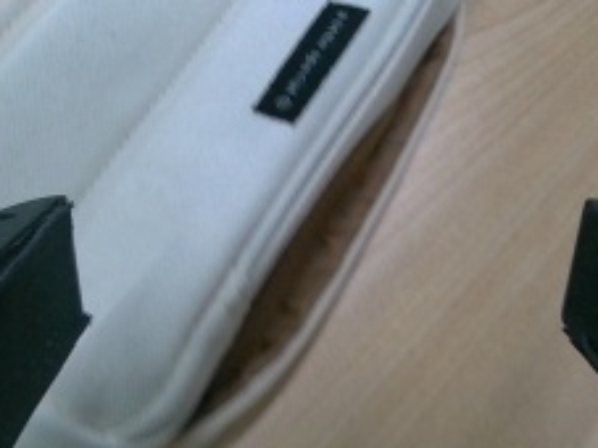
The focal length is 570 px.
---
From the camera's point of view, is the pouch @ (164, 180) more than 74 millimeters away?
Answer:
Yes
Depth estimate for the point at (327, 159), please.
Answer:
Approximately 181 millimeters
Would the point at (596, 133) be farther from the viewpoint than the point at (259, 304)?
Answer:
Yes
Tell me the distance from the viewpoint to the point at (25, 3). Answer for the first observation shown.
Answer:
Approximately 196 millimeters
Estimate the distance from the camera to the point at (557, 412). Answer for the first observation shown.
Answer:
Approximately 158 millimeters
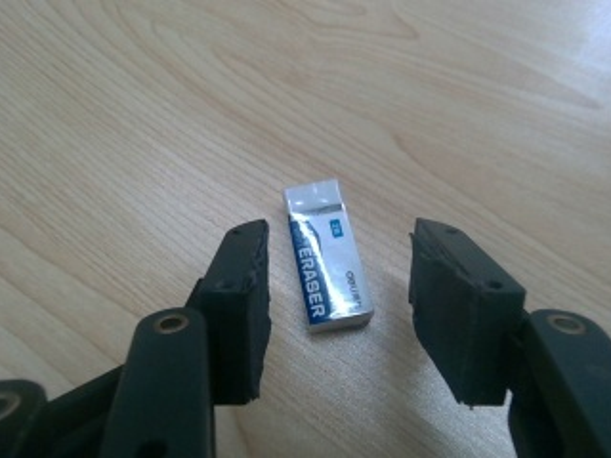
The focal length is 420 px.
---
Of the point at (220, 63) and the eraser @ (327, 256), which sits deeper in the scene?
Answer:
The point at (220, 63)
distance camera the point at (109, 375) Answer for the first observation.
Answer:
Approximately 150 millimeters
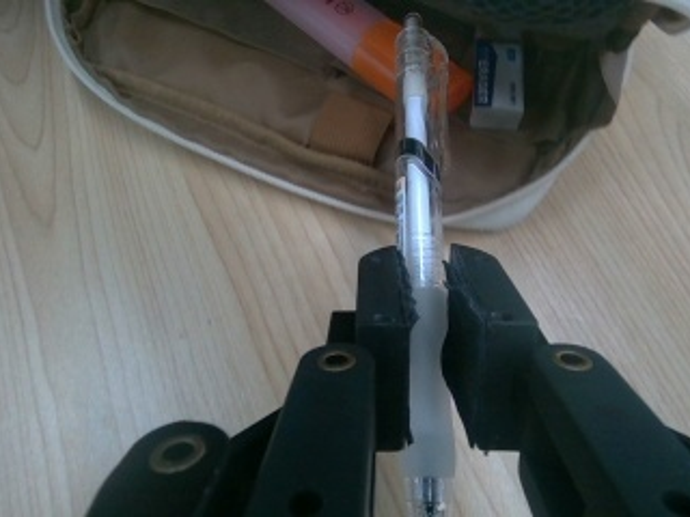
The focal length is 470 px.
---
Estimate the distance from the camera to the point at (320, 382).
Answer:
Approximately 63 millimeters
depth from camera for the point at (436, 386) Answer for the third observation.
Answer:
Approximately 87 millimeters
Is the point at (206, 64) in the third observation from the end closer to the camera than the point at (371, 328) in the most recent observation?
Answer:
No
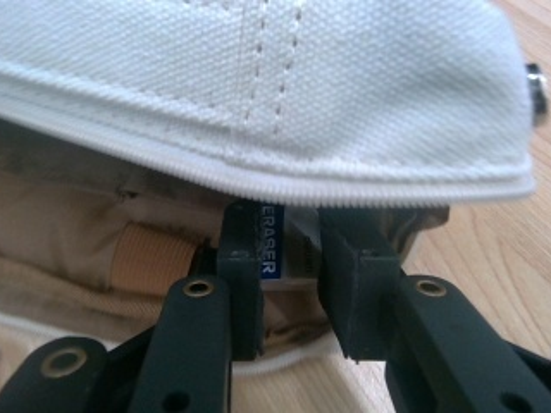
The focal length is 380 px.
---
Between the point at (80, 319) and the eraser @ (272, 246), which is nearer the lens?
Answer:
The eraser @ (272, 246)
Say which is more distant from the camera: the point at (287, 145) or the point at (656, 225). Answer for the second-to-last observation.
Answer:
The point at (287, 145)
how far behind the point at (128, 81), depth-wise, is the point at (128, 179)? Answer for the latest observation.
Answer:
Approximately 71 millimeters
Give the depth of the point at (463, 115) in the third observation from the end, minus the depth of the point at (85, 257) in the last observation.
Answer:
24 millimeters
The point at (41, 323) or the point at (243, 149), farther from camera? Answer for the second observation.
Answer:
The point at (243, 149)
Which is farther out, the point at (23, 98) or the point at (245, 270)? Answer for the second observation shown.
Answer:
The point at (23, 98)
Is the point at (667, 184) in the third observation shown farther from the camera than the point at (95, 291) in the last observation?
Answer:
Yes
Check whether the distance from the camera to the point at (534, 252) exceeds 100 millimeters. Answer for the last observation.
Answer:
Yes
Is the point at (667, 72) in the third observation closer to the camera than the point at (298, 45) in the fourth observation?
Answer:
No
